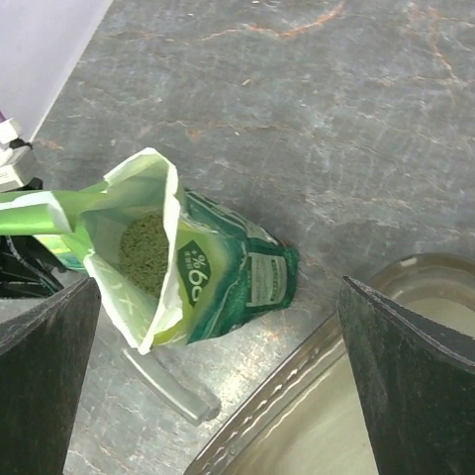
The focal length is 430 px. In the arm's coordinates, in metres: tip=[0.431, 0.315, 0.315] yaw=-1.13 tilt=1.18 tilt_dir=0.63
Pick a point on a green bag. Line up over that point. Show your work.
Green bag: at (232, 269)
Where the gripper would land: (345, 328)
Offset right in the image ~ -0.056 m
Offset up in the image ~ 0.038 m
Image right, in the arm's axes = (cos(yaw), sin(yaw)) = (cos(-1.13), sin(-1.13)) = (0.427, -0.904)
Image up, in the arm's axes = (-sin(yaw), cos(yaw)) = (0.904, 0.427)
Move = offset right * image right + offset up * image up = -0.056 * (0.427, -0.904) + 0.038 * (0.904, 0.427) = (0.010, 0.067) m
New position = tip + move = (0.431, 0.315) + (0.010, 0.067) = (0.441, 0.382) m
Distance to move = sqrt(0.010**2 + 0.067**2) = 0.068 m
Lined up before the move (within 0.02 m)? 0.068 >= 0.02, so no
